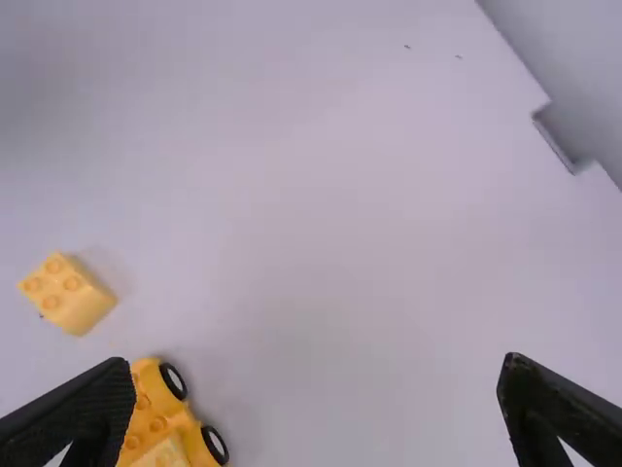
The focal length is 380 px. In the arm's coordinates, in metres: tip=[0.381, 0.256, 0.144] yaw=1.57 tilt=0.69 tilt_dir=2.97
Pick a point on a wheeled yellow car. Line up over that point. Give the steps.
Wheeled yellow car: at (155, 415)
Where the gripper would land: (280, 343)
Gap right in the picture ≈ -0.074 m
Gap up in the picture ≈ -0.040 m
Picture right, in the arm's axes = (cos(yaw), sin(yaw)) = (cos(1.57), sin(1.57)) = (0.001, 1.000)
Picture up, in the arm's axes = (-sin(yaw), cos(yaw)) = (-1.000, 0.001)
Move = gap right * picture right + gap up * picture up = -0.074 * (0.001, 1.000) + (-0.040) * (-1.000, 0.001) = (0.040, -0.074) m
Goal = tip + move = (0.381, 0.256) + (0.040, -0.074) = (0.421, 0.182) m
Length of the move = sqrt(0.040^2 + (-0.074)^2) = 0.084 m
Already lined up (within 0.02 m)? 0.084 >= 0.02, so no
